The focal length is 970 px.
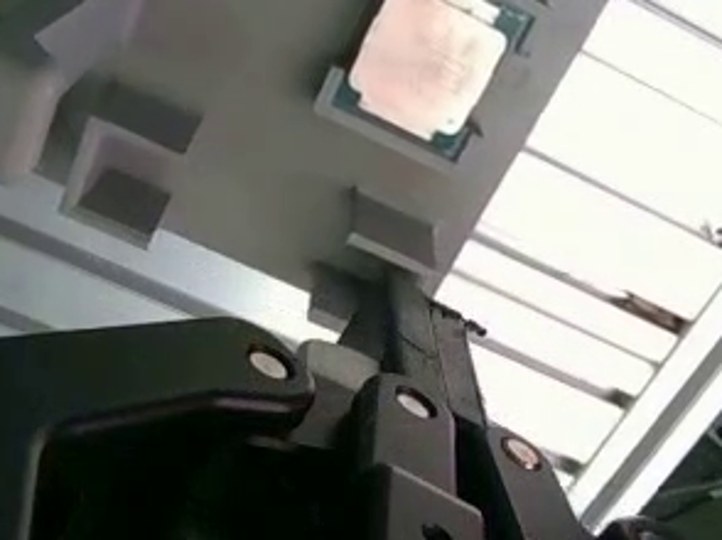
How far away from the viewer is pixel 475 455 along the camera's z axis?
0.124 m

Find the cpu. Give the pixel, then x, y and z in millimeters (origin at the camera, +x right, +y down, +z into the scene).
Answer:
(423,52), at (20, -71, 331)

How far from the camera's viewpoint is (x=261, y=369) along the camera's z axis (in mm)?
110

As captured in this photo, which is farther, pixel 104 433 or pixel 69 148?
pixel 69 148

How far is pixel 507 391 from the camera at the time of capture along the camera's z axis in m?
0.412

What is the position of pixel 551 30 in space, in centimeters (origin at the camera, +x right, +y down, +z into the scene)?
(6.4, -8.0, 34.1)

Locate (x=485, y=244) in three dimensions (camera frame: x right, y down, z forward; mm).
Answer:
(48, -9, 383)

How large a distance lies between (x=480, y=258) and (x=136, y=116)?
141 mm

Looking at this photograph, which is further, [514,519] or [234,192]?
[234,192]

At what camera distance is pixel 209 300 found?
396 mm

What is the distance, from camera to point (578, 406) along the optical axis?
0.414 m

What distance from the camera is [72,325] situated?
0.401 m

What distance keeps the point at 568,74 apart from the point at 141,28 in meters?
0.150

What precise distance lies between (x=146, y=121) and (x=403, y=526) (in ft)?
0.876

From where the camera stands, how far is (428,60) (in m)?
0.332

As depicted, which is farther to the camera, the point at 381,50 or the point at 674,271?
the point at 674,271

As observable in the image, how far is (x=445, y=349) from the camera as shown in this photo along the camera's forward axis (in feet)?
0.498

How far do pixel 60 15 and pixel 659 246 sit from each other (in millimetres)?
240
